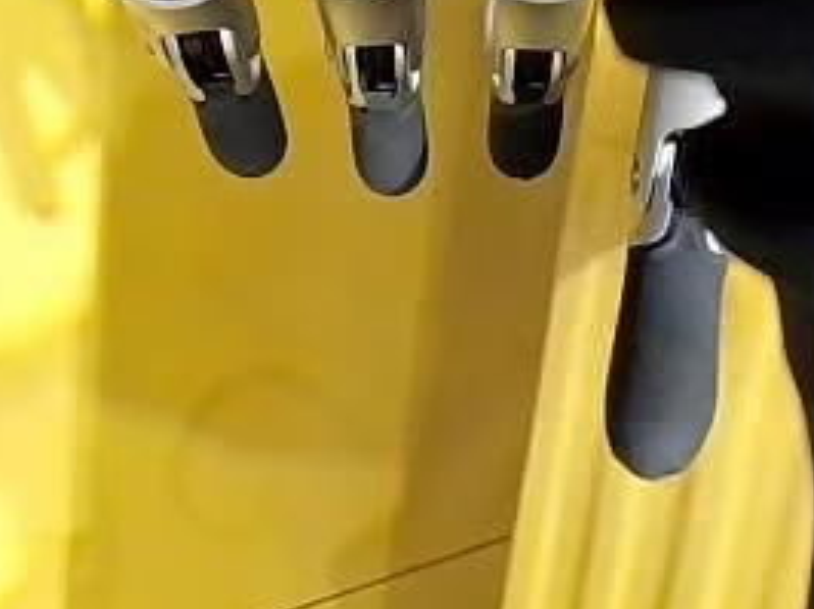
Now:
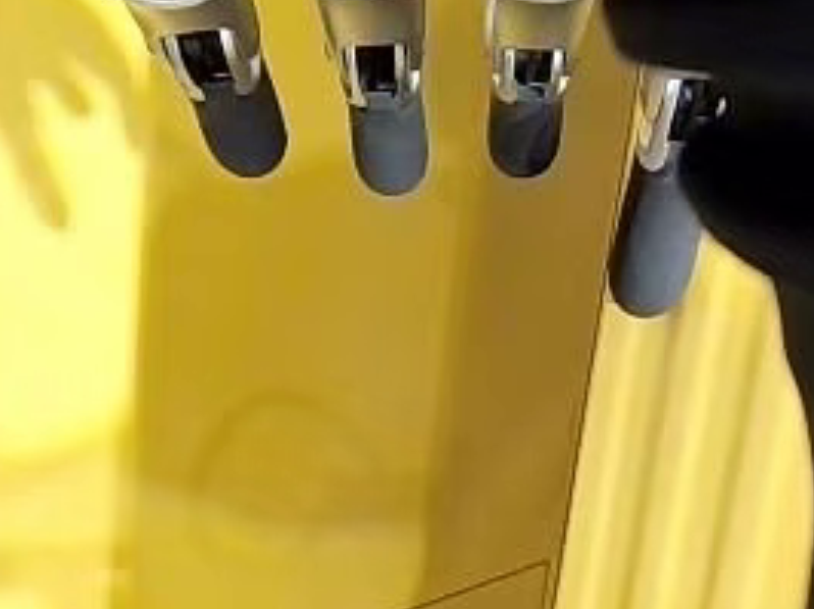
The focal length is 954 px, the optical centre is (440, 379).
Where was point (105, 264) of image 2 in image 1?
[62, 214]
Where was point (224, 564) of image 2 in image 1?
[190, 530]
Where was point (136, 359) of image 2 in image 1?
[95, 315]
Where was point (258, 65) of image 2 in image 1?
on the gripper
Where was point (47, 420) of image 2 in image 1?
[0, 377]
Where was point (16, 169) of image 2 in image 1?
out of view
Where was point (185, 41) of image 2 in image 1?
on the gripper
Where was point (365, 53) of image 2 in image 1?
on the gripper
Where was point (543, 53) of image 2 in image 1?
on the gripper
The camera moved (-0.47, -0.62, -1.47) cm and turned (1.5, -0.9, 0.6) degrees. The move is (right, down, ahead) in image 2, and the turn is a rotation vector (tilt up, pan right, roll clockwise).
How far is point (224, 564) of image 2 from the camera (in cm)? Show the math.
In image 1: (190, 530)
Lens distortion: small
Without the rotation = (190, 530) rotated by (-1.5, 0.9, -0.6) degrees = (207, 558)
Shift in x = 207 - 224 = -17 px
Pixels from centre = 207 - 440 = -233 px
Depth = (focal length · move right - pixels from centre · move ahead) / shift = (954 · (-0.47) - (-233) · (-1.47)) / (-17) = (-448.38 - 342.51) / (-17) = -790.89 / (-17) = 46.5 cm
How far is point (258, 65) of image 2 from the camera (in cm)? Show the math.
In image 1: it moves with the camera, so can't triangulate
Depth ≈ 15.8 cm
